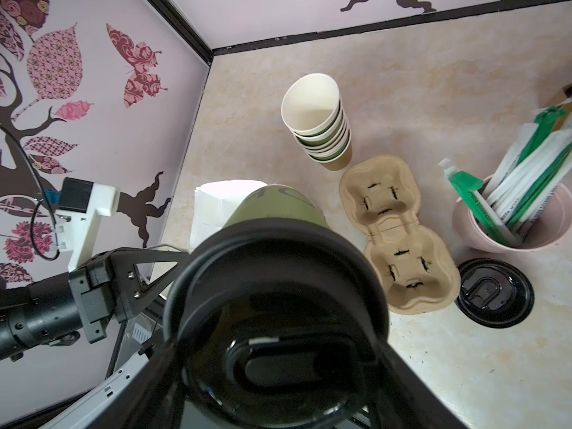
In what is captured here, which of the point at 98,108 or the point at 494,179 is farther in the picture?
the point at 98,108

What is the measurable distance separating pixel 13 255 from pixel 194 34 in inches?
28.08

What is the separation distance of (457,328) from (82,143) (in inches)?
32.81

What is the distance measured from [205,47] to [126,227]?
0.589m

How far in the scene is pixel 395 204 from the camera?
39.0 cm

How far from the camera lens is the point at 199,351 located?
2.94 inches

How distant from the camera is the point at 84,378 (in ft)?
2.141

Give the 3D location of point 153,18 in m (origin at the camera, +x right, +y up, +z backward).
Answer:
(-0.367, 0.509, -0.627)

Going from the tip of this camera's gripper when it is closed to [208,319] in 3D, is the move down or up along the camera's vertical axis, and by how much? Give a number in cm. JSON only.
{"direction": "up", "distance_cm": 1.8}

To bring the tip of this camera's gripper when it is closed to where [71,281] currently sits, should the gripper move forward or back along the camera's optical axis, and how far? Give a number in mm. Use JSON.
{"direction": "forward", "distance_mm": 110}

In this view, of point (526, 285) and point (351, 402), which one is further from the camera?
point (526, 285)

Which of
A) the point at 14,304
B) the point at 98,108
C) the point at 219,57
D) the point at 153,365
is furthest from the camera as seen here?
the point at 219,57

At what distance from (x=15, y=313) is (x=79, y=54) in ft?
1.835

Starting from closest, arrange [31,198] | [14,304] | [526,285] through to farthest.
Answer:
1. [14,304]
2. [526,285]
3. [31,198]

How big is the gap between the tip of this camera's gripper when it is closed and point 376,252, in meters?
0.307

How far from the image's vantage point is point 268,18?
62.0 centimetres

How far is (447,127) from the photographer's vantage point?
44.9cm

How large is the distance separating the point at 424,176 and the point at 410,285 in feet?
0.642

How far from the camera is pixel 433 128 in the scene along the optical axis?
1.504ft

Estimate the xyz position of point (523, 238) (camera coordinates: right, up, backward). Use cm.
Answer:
(34.9, -3.2, -37.5)

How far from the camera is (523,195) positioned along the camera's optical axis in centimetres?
31.3

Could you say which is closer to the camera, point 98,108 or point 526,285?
point 526,285

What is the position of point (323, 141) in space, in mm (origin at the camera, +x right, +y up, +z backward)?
(56, 107, -370)

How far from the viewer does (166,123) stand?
0.722 meters

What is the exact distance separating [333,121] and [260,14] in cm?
48.1

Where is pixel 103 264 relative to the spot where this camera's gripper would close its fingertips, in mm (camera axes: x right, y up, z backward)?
(-166, 3, -123)

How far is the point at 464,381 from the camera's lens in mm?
386
